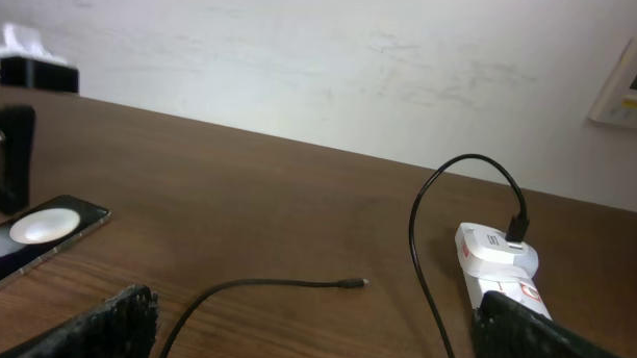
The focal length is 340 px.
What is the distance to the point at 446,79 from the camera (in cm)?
54.7

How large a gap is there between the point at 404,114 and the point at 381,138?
0.190 ft

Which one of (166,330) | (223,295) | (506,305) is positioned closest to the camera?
(506,305)

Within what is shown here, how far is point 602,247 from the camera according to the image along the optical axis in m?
0.471

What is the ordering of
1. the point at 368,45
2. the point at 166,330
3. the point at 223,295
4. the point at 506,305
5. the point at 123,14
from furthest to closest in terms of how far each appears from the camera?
the point at 123,14, the point at 368,45, the point at 223,295, the point at 166,330, the point at 506,305

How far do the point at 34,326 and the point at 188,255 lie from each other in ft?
0.413

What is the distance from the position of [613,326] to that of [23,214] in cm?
62.0

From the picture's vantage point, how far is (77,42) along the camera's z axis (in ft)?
2.050

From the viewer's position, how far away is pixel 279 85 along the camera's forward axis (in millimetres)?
599

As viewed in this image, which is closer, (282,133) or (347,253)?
(347,253)

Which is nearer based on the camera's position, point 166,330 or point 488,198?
point 166,330

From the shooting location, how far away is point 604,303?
36.9 centimetres

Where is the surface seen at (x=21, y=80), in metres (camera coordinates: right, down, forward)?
(-0.234, -0.077, 0.264)

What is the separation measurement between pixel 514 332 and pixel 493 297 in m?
0.012

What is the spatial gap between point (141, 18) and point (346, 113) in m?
0.395

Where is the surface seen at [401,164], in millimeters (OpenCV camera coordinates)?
(150, -25, 614)

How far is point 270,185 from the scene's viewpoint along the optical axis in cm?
48.5

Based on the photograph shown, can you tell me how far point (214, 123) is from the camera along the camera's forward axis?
0.654m

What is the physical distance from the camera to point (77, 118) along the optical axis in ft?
1.928

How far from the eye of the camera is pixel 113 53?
0.623m

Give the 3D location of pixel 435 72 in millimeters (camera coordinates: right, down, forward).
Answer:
(189, -172, 544)

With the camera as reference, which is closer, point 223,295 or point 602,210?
point 223,295

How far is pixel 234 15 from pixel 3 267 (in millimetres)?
460
